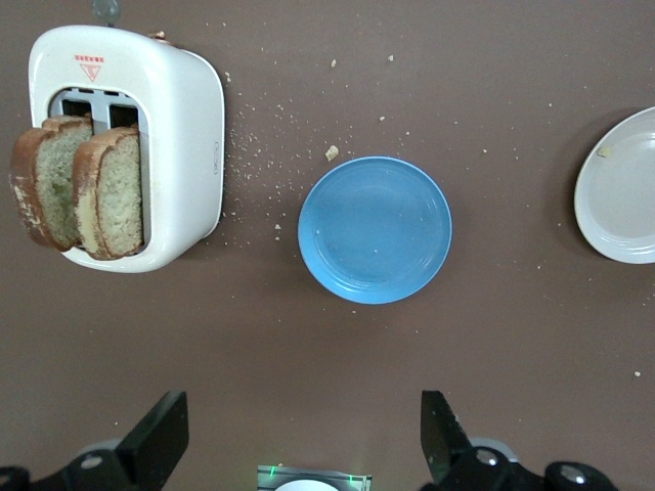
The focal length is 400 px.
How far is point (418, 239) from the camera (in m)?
0.525
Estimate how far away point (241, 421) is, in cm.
63.9
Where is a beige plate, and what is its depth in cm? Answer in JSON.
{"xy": [625, 193], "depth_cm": 49.9}
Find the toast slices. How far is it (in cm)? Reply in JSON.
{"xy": [77, 193], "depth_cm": 29.3}
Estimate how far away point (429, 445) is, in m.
0.135
